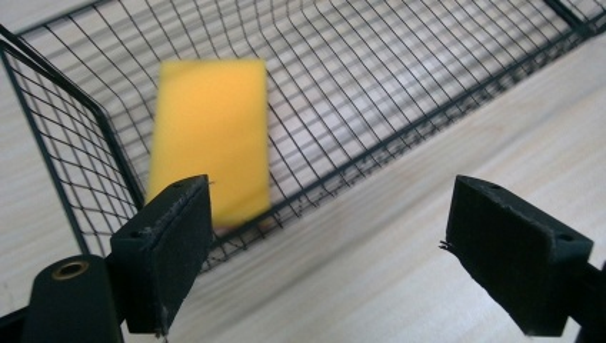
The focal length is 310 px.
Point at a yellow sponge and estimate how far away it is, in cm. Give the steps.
Pixel: (210, 140)
Edge pixels: (152, 143), (267, 143)
Span in pixels = 267 - 152 = 115 px
Real span ≈ 6.9 cm
Distance = focal length · real span / span in pixels = 310 · 6.9 / 115 = 18.6 cm
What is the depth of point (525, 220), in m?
0.07
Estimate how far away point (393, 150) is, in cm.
21.9
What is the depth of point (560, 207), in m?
0.21
